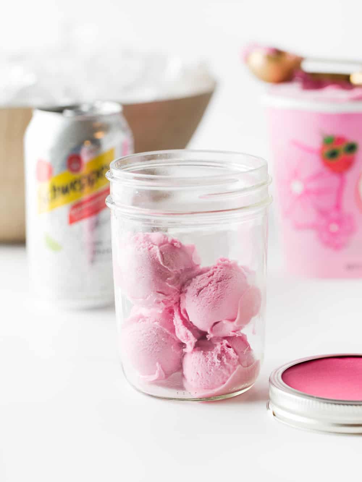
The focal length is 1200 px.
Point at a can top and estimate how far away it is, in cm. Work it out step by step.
Position in the image: (86, 109)
Edge pixels: (36, 109), (121, 107)
Span in pixels = sqrt((121 - 36)^2 + (109 - 107)^2) = 85 px
Real span ≈ 5.6 cm
Depth = focal length * real span / span in pixels = 1200 * 5.6 / 85 = 79.1 cm
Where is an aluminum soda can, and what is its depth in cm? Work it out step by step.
Position in the image: (72, 201)
Edge pixels: (66, 307), (76, 106)
Span in pixels = sqrt((76 - 66)^2 + (307 - 106)^2) = 201 px
Real span ≈ 12.6 cm
Depth = focal length * real span / span in pixels = 1200 * 12.6 / 201 = 75.2 cm
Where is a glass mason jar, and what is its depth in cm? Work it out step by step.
Position in the image: (189, 271)
Edge pixels: (188, 152), (193, 399)
Span in pixels = sqrt((193 - 188)^2 + (399 - 152)^2) = 247 px
Real span ≈ 12.4 cm
Depth = focal length * real span / span in pixels = 1200 * 12.4 / 247 = 60.2 cm
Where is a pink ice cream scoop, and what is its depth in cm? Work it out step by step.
Position in the image: (156, 269)
Edge pixels: (121, 287), (194, 247)
Span in pixels = sqrt((194 - 121)^2 + (287 - 247)^2) = 83 px
Real span ≈ 4.1 cm
Depth = focal length * real span / span in pixels = 1200 * 4.1 / 83 = 59.3 cm
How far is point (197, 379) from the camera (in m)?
0.596
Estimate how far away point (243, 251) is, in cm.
61.9
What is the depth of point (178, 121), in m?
0.882
